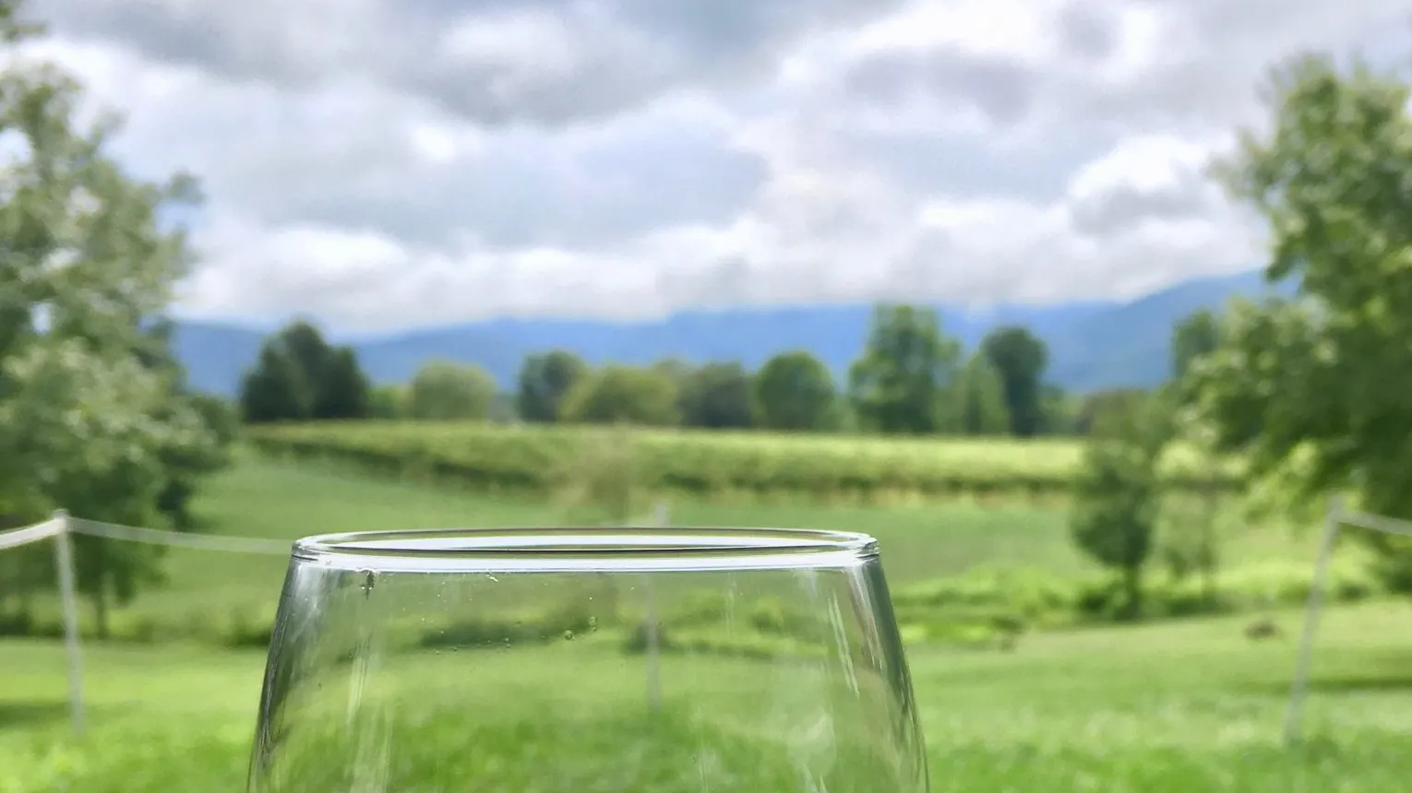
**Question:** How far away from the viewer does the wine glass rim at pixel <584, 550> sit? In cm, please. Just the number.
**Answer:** 32.5

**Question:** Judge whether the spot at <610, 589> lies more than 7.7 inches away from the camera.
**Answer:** yep

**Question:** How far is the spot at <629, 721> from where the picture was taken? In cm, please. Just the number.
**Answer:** 33.9

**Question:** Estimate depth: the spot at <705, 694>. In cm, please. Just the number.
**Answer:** 33.7

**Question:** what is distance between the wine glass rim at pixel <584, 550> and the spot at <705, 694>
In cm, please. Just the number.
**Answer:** 2.5

